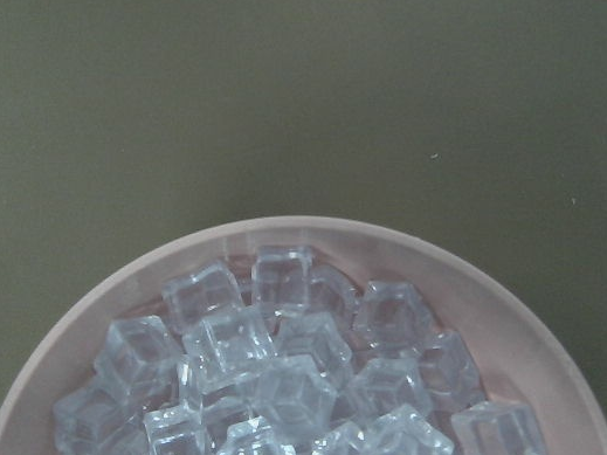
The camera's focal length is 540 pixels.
1. In terms of distance from the camera, does the spot at pixel (124, 329) exceed the spot at pixel (268, 80)?
No
2. How far does the spot at pixel (435, 363) lie from the point of view of this shot? Give it in inches.
8.1
3. I'm checking: the spot at pixel (473, 124) further than 20 in from the camera?
No
4. I wonder if the spot at pixel (191, 406) is further away from the camera than the spot at pixel (19, 275).
No
5. I want to know how far the spot at pixel (481, 201) is from the camera. Give it in inches.
10.3
